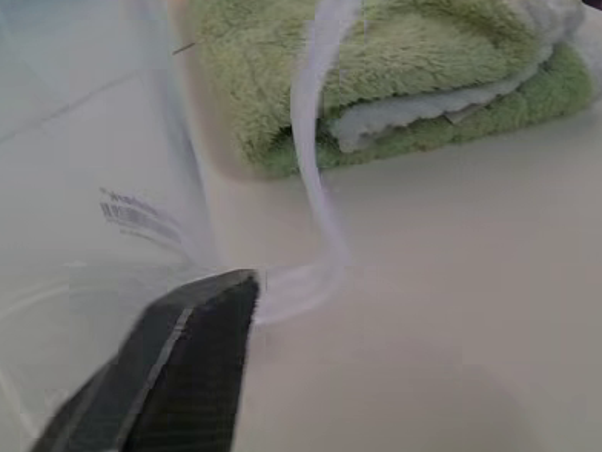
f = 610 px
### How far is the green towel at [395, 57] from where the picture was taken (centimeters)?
19.2 cm

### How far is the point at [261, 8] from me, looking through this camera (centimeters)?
21.6 cm

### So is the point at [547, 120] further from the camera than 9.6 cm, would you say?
yes

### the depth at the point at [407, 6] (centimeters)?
20.6 cm

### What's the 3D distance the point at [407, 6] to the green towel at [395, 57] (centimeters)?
2.6 cm

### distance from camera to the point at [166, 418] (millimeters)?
64 mm

